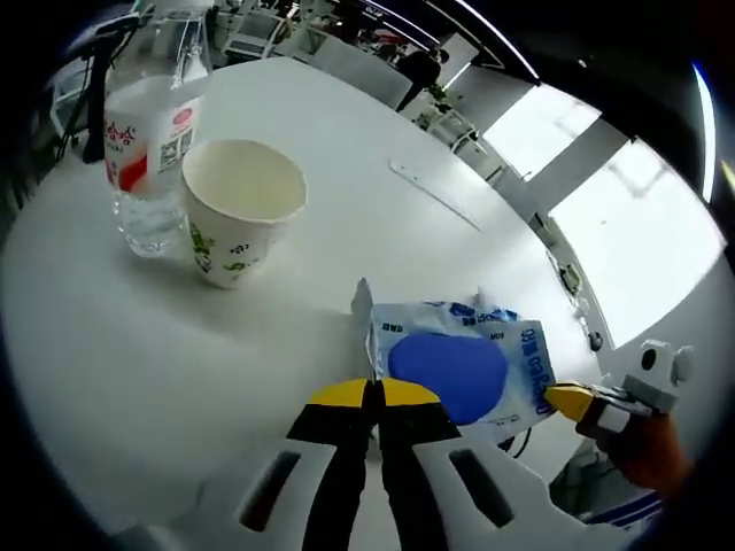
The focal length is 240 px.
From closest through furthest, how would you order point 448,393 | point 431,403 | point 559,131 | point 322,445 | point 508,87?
1. point 322,445
2. point 431,403
3. point 448,393
4. point 559,131
5. point 508,87

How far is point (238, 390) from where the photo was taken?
0.12 m

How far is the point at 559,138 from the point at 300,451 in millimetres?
4037

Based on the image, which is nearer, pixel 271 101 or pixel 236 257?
pixel 236 257

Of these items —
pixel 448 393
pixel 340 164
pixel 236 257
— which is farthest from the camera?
pixel 340 164

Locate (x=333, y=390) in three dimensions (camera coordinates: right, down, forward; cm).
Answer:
(-1.7, 4.9, 9.3)

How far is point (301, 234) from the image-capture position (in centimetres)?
21.3

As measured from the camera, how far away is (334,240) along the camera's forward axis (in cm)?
23.3

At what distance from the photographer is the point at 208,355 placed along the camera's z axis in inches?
4.60

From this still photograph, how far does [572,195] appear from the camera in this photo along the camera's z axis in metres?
2.07

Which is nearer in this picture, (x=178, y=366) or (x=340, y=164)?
(x=178, y=366)

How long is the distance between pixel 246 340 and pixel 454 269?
290 millimetres

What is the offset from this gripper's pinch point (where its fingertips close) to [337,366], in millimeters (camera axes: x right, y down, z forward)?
(-25, 17, 41)

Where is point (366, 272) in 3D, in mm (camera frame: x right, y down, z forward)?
(-8, -1, 235)

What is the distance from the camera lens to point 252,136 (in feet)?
0.81

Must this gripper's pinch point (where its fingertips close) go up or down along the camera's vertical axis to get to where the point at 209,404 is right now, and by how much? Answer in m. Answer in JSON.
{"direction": "down", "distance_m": 0.025}

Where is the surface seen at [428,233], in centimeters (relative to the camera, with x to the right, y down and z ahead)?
(8.1, -6.1, 35.6)

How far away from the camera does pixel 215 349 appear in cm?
12.2

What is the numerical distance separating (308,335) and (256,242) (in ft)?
0.27

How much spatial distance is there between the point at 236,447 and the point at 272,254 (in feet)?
0.48

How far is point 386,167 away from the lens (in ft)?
1.34

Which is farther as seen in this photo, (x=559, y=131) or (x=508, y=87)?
(x=508, y=87)

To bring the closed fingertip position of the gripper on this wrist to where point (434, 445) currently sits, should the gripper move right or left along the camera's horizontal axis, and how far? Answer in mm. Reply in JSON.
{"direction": "right", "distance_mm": 20}

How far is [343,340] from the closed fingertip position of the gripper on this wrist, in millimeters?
60

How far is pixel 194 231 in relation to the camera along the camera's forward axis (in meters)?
0.10

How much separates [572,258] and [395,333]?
2.80 m

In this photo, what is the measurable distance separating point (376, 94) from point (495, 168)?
10.224 feet
